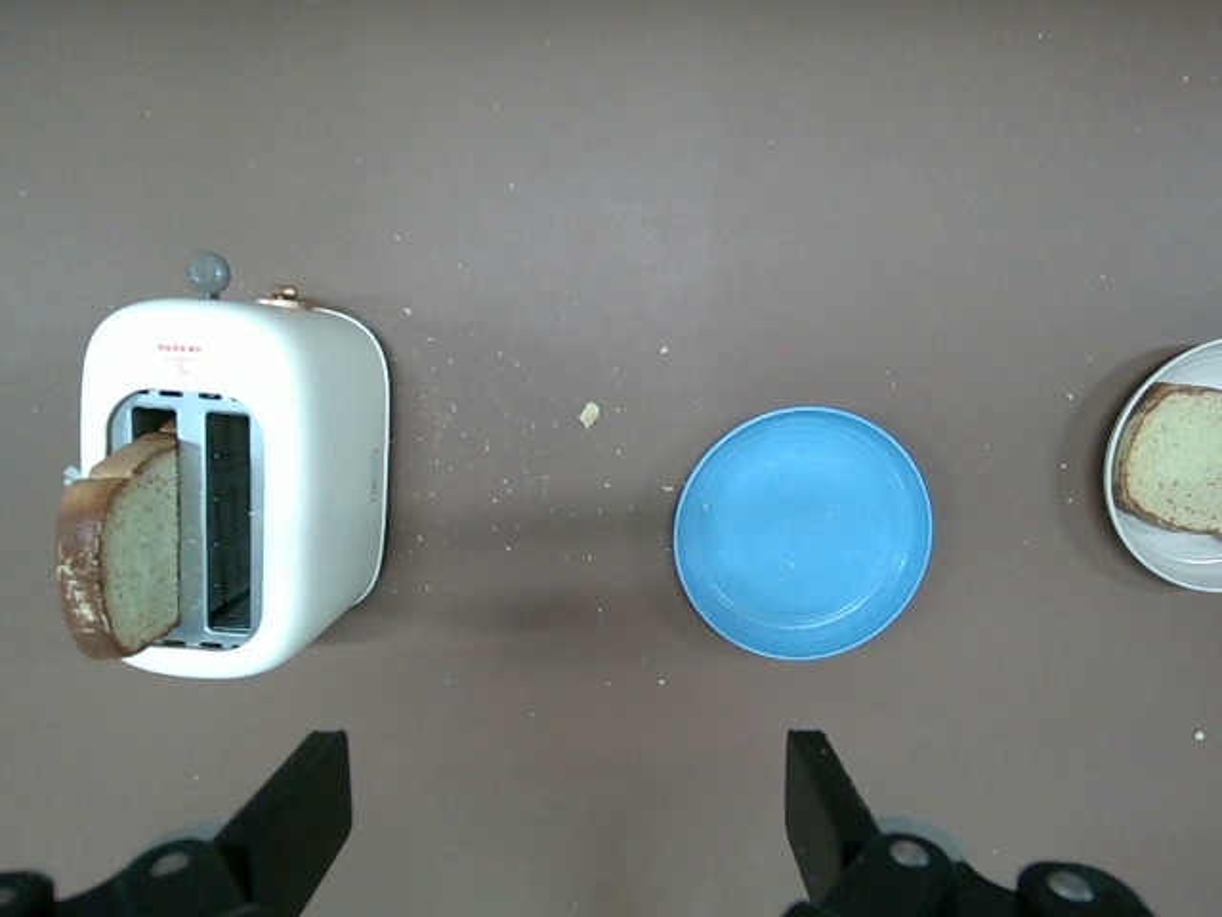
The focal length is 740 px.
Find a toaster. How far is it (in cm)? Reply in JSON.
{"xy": [273, 386], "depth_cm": 40.9}
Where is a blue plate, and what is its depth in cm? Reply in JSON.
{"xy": [804, 520], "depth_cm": 58.0}
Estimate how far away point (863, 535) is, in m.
0.581
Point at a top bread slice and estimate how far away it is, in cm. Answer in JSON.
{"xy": [117, 533], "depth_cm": 36.2}
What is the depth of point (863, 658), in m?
0.603
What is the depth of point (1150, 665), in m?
0.606
